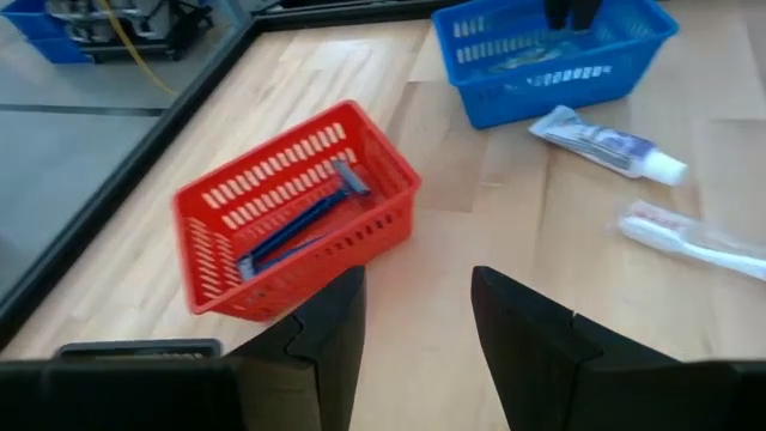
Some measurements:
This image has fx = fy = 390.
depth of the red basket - 0.313 m
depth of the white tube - 0.260 m
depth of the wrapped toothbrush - 0.220 m
